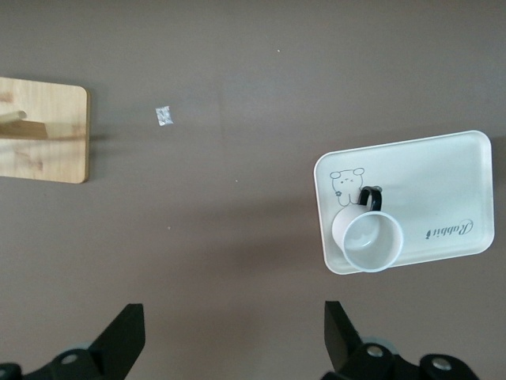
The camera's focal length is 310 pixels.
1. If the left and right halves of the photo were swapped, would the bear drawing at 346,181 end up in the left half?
yes
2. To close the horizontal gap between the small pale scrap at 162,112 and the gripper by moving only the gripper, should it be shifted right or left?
left
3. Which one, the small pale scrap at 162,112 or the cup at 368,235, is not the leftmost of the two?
the cup
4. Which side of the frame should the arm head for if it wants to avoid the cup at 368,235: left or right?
left
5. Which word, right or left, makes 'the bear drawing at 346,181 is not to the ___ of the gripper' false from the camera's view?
right
